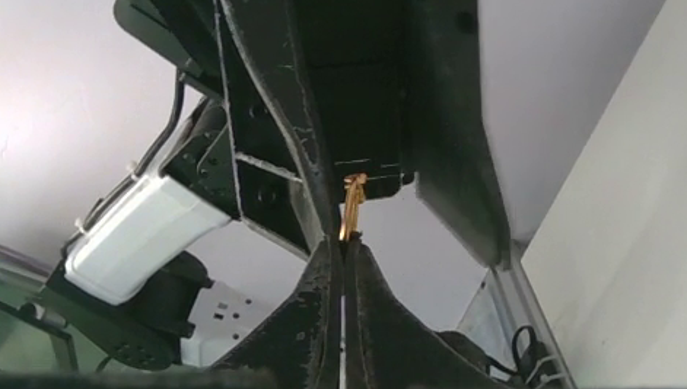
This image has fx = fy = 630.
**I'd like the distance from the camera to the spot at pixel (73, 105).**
Approximately 78.1 centimetres.

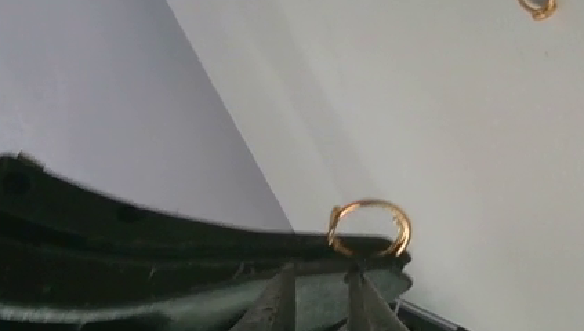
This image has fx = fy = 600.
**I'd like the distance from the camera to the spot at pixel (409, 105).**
Approximately 36.9 centimetres.

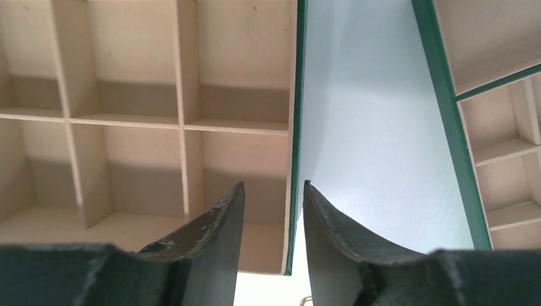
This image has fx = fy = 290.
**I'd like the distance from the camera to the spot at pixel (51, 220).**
Approximately 22.4 centimetres.

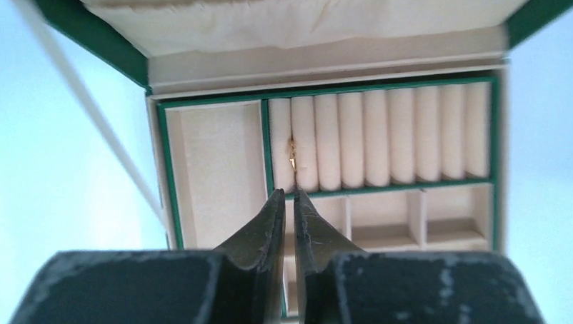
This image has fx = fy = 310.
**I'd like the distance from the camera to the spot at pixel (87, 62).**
Approximately 25.2 centimetres.

